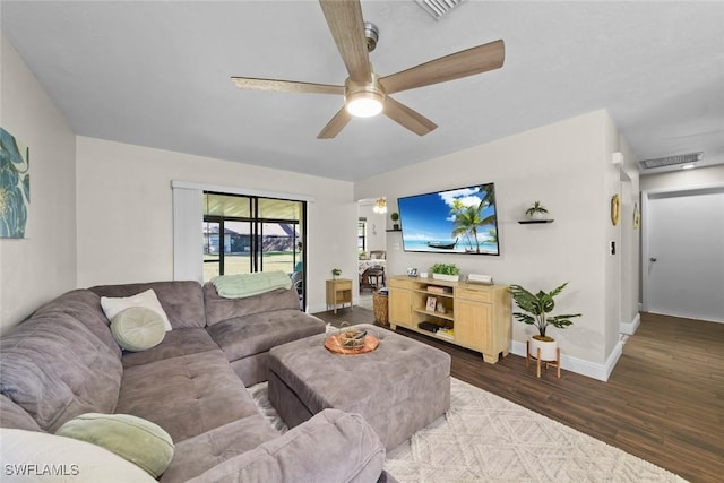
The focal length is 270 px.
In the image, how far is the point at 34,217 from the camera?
1946 mm

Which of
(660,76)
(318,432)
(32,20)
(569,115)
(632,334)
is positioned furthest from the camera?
(632,334)

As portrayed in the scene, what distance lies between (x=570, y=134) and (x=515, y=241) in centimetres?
120

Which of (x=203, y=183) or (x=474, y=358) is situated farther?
(x=203, y=183)

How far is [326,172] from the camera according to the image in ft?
15.4

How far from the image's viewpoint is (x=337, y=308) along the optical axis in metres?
5.23

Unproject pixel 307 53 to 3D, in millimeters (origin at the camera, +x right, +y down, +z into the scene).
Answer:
(-354, -1211, 1724)

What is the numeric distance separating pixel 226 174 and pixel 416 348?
3663 mm

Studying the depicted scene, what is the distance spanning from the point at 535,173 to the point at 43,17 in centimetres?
396

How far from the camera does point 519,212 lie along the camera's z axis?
10.1 feet

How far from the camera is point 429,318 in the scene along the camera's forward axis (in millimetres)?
3842

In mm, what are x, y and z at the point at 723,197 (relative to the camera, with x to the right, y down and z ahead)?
(5493, -670, 4062)

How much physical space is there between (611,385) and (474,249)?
5.79ft

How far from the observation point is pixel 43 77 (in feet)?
6.46

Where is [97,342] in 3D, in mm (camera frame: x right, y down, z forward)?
(-1599, 609, 1618)

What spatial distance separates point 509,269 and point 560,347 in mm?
911

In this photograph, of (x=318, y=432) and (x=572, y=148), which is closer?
(x=318, y=432)

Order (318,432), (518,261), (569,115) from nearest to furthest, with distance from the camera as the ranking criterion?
1. (318,432)
2. (569,115)
3. (518,261)

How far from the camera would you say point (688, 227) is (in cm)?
431

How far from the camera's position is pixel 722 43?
164 cm

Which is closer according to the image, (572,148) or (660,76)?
(660,76)

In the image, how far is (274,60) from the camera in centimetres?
179

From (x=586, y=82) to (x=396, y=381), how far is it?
8.55ft
